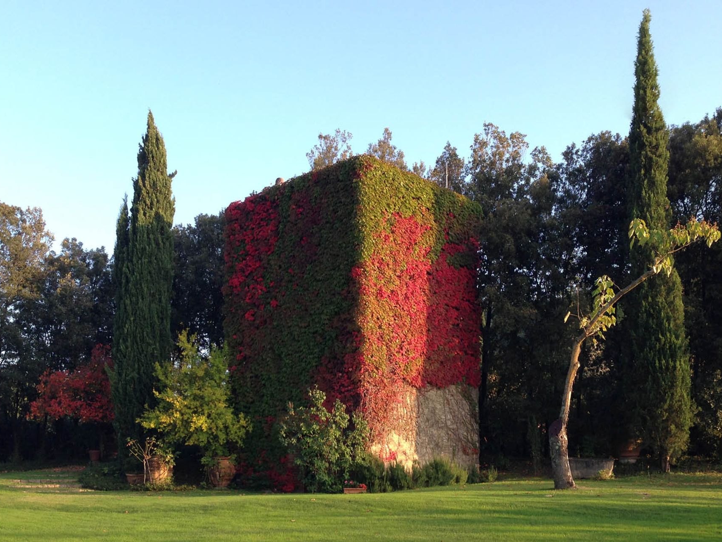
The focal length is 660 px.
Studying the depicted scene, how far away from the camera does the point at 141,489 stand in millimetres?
16724

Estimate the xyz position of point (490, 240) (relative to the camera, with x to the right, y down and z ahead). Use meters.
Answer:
(3.76, -0.88, 19.34)

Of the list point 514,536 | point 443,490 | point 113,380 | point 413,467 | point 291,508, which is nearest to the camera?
point 514,536

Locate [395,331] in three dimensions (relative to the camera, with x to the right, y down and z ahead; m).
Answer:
(0.86, 1.49, 16.38)

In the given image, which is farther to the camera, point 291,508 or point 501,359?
point 501,359

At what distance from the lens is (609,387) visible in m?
18.2

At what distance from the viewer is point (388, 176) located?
17.4 m

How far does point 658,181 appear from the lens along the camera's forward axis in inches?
666

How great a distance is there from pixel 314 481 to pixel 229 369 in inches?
206

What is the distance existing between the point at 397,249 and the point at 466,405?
4.96 meters

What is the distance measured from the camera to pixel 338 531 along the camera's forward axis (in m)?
8.52

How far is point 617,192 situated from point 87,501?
15701 mm

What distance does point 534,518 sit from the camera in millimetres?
8913

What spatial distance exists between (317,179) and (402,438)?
23.4ft

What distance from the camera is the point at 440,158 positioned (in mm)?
28724

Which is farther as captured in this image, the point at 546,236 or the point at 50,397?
the point at 50,397

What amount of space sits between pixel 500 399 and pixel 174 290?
493 inches

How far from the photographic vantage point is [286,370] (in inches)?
679

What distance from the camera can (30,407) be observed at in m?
25.6

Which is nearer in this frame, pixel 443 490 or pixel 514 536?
pixel 514 536

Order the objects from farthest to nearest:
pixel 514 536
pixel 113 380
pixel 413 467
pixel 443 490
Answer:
pixel 113 380 > pixel 413 467 > pixel 443 490 > pixel 514 536

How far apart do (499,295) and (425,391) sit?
12.1 feet

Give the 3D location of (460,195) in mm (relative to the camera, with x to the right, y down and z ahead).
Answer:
(2993, -2263, 20009)
